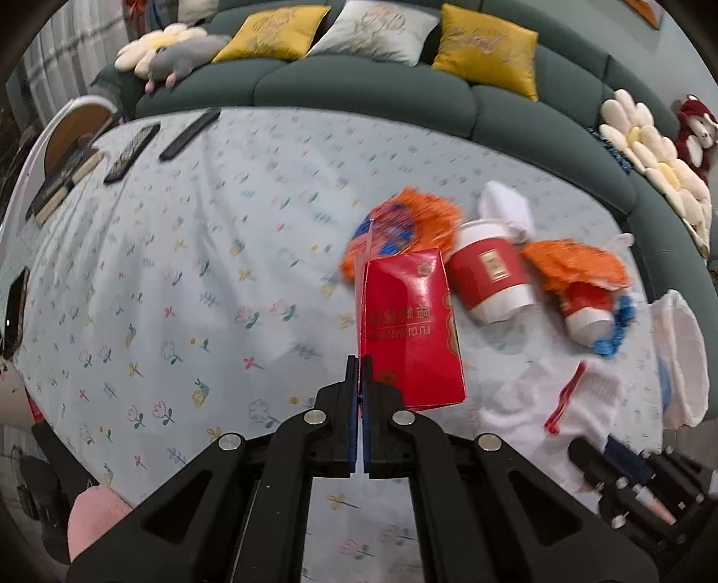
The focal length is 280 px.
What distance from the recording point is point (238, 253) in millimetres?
239

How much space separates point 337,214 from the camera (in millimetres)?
273

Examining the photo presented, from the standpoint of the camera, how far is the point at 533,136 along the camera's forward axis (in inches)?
24.07

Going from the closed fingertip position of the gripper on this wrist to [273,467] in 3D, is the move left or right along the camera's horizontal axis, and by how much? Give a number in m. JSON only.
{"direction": "left", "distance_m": 0.021}

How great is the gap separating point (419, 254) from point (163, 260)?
24.5 centimetres

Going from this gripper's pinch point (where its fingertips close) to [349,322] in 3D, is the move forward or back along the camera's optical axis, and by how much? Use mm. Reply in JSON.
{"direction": "forward", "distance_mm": 83}

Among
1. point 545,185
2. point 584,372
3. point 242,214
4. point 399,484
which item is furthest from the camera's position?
point 545,185

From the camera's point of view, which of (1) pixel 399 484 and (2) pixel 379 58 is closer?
(1) pixel 399 484

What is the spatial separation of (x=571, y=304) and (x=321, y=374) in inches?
9.24

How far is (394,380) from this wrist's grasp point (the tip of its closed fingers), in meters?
0.020

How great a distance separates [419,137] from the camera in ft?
1.226

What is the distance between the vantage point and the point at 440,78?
70.8 centimetres

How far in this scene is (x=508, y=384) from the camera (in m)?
0.190

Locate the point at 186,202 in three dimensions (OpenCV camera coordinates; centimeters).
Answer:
(-20.8, -10.7, 27.2)

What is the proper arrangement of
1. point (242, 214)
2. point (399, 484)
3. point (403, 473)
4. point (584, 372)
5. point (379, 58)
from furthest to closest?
point (379, 58) > point (242, 214) > point (399, 484) > point (584, 372) > point (403, 473)

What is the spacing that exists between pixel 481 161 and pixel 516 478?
41.7cm

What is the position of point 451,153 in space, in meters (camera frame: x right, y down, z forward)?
(0.136, -0.204, 0.358)

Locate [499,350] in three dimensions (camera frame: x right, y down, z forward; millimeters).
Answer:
(118, 51, 210)

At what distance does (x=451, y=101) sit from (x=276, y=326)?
79.9cm

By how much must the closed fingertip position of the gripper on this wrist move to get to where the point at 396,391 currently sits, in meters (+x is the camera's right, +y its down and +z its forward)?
(0.013, 0.001, -0.037)

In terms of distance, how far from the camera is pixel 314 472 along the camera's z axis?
0.066 meters

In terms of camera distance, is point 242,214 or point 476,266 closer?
point 476,266

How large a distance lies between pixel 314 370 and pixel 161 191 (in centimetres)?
31.5

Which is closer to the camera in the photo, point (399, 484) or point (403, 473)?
point (403, 473)

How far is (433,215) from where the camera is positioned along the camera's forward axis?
226 millimetres

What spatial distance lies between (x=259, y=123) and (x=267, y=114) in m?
0.036

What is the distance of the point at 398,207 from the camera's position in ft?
0.818
